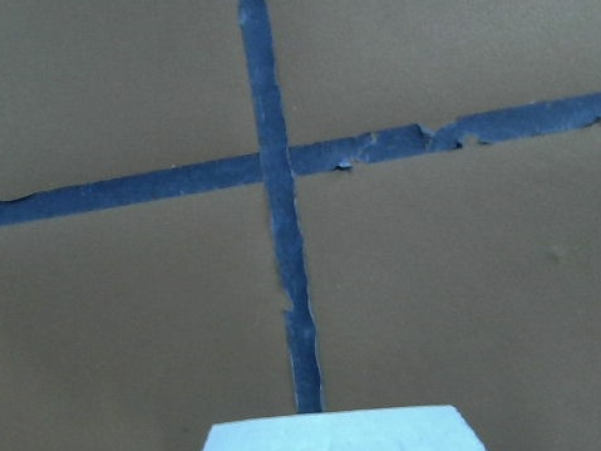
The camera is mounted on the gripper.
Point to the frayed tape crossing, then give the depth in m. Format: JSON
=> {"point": [274, 165], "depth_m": 0.190}
